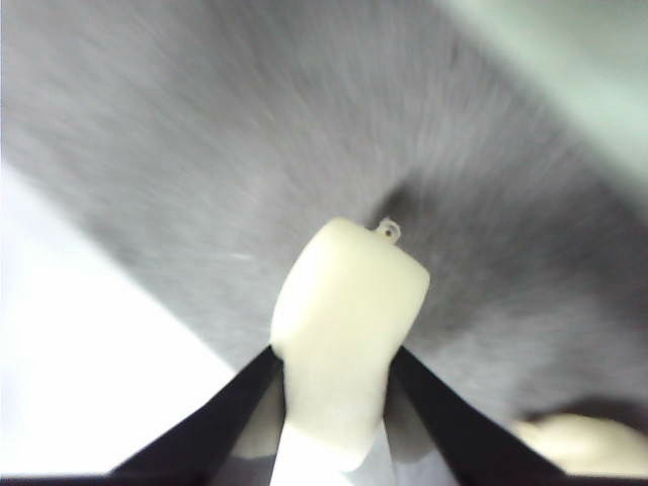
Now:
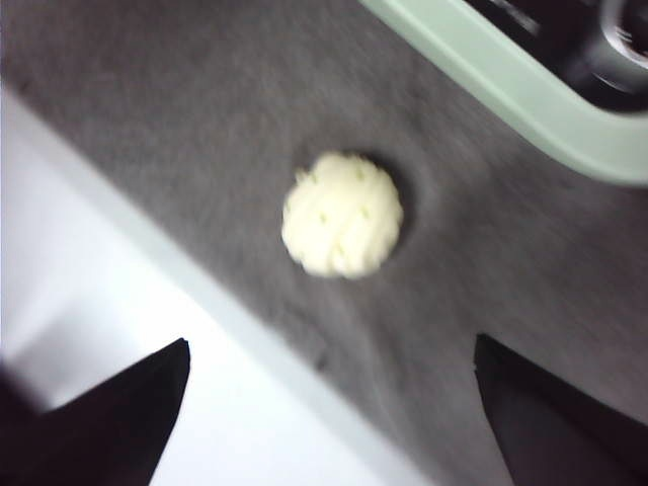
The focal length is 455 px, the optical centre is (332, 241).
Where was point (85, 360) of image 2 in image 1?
out of view
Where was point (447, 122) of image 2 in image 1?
out of view
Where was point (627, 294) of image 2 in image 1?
out of view
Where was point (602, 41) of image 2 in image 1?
out of view
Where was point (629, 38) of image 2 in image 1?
out of view
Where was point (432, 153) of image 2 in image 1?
out of view
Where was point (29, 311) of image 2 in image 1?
out of view
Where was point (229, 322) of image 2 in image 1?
out of view
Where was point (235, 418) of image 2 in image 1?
out of view
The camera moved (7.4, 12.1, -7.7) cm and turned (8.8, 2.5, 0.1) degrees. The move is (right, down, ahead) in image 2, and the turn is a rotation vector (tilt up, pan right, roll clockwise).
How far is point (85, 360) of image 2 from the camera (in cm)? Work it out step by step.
Same point in image 1: out of view, so can't triangulate
Depth ≈ 25.6 cm
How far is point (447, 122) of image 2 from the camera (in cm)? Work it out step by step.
Same point in image 1: out of view, so can't triangulate
Depth ≈ 21.5 cm
